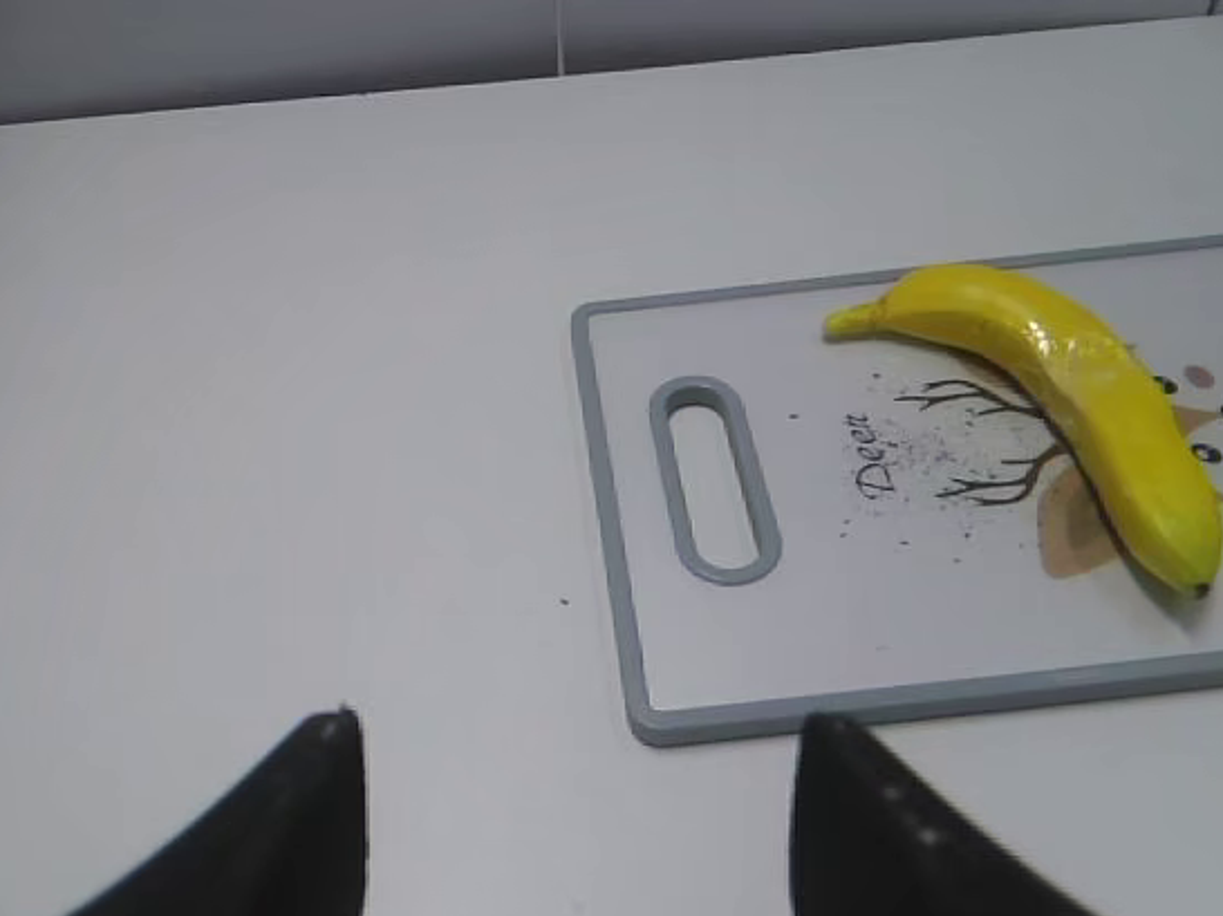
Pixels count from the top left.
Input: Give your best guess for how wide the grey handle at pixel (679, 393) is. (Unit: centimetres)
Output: 4.0
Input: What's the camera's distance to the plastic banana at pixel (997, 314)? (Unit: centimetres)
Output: 46.0
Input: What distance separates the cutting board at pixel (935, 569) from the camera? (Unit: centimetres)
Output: 41.4
